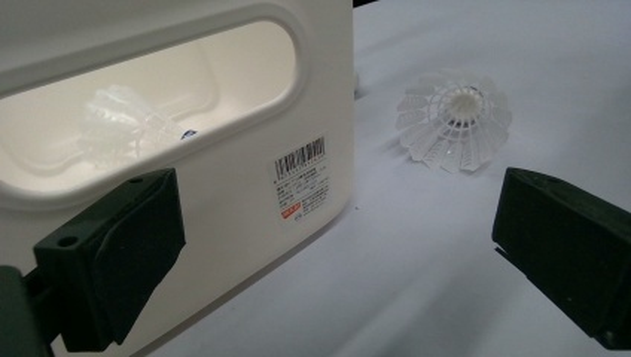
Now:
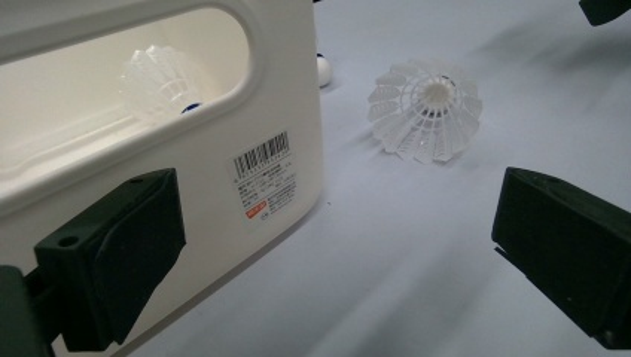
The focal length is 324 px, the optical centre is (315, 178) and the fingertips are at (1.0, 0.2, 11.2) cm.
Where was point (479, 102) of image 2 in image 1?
[508, 113]
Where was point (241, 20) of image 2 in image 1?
[291, 29]
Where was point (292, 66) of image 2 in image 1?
[333, 72]
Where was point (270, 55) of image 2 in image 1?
[314, 62]
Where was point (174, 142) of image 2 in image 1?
[222, 144]
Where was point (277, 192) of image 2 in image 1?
[311, 195]
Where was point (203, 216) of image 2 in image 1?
[242, 214]
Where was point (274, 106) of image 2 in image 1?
[315, 111]
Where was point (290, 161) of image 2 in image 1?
[325, 165]
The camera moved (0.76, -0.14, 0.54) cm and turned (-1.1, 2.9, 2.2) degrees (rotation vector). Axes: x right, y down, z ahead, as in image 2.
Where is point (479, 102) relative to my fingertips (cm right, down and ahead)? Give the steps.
Match in image 1: (508, 113)
Lens distortion: small
Without the rotation = (508, 113) rotated by (1.1, -2.9, -2.2) degrees = (485, 102)
Parallax in x = 485 - 479 = 6 px, too small to triangulate
Depth by eye ~ 17.9 cm
Right of the camera = (x - centre x) * depth / focal length = (479 - 315) * 17.9 / 324 = 9.1 cm
Down from the camera = (y - centre y) * depth / focal length = (102 - 178) * 17.9 / 324 = -4.2 cm
Offset = (right, down, depth) - fingertips = (9.1, -4.2, 17.9) - (1.0, 0.2, 11.2) = (8.1, -4.4, 6.7) cm
Between the fingers? no
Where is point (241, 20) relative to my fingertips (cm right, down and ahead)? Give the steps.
Match in image 1: (291, 29)
Lens distortion: small
Without the rotation = (291, 29) rotated by (1.1, -2.9, -2.2) degrees = (268, 22)
Parallax in x = 268 - 241 = 27 px
Pixels from centre = 268 - 315 = -47 px
Depth = (focal length * move right - pixels from centre * move ahead) / parallax = (324 * 0.76 - (-47) * 0.54) / 27 = (246.24 - (-25.38)) / 27 = 271.62 / 27 = 10.1 cm
Right of the camera = (x - centre x) * depth / focal length = (241 - 315) * 10.1 / 324 = -2.3 cm
Down from the camera = (y - centre y) * depth / focal length = (20 - 178) * 10.1 / 324 = -4.9 cm
Offset = (right, down, depth) - fingertips = (-2.3, -4.9, 10.1) - (1.0, 0.2, 11.2) = (-3.3, -5.1, -1.1) cm
Between the fingers? no
